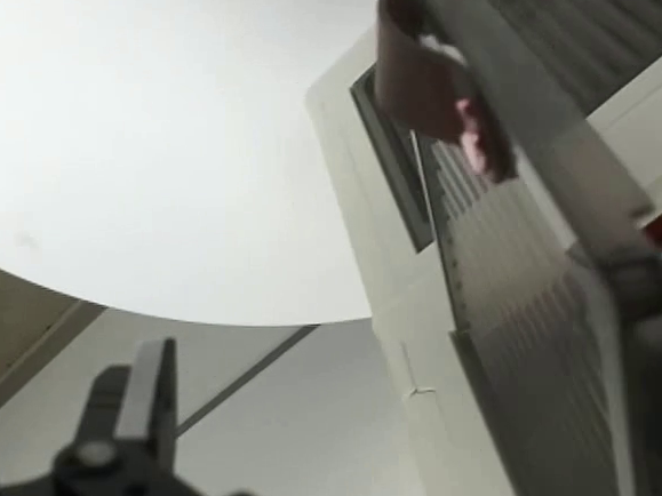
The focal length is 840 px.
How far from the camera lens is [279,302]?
78.2 centimetres

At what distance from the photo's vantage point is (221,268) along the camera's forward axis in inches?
29.47

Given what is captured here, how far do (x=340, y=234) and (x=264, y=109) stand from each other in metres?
0.142

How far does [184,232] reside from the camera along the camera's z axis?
0.720 m

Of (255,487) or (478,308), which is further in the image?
(255,487)

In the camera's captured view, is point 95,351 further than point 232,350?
Yes

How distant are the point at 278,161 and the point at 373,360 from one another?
0.326 m

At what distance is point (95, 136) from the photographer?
2.150 ft

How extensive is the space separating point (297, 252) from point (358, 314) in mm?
99

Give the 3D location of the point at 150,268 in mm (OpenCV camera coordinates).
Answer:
(-162, 18, 736)

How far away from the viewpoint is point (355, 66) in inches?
24.46

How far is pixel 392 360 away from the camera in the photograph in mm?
407

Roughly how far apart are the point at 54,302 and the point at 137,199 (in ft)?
3.713

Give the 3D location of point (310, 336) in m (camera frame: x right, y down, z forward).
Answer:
(-0.027, 0.111, 1.045)

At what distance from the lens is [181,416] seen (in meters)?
1.133

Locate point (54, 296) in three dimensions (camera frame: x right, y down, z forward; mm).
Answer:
(-586, 103, 1724)

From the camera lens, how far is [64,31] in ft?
1.979

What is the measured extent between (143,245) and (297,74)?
0.202m

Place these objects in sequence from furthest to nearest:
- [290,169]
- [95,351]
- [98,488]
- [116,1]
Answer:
[95,351] → [290,169] → [116,1] → [98,488]

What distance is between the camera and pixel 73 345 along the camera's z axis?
63.15 inches

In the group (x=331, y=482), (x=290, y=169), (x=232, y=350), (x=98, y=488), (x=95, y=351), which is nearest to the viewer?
(x=98, y=488)

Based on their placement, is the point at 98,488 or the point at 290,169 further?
the point at 290,169

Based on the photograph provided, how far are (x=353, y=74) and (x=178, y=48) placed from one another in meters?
0.132
